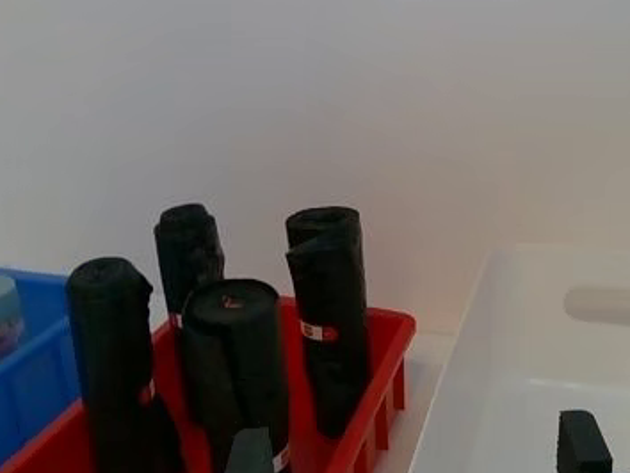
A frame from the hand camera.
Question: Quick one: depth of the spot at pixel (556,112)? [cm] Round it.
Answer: I'd estimate 51 cm.

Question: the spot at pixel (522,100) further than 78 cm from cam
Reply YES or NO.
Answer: NO.

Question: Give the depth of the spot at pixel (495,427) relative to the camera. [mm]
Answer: It's about 490 mm away.

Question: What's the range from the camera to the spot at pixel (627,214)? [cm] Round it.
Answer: 52 cm from the camera.

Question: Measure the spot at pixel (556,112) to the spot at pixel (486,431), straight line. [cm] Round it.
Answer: Somewhere around 24 cm.

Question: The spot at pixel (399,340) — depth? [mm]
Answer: That's 485 mm.

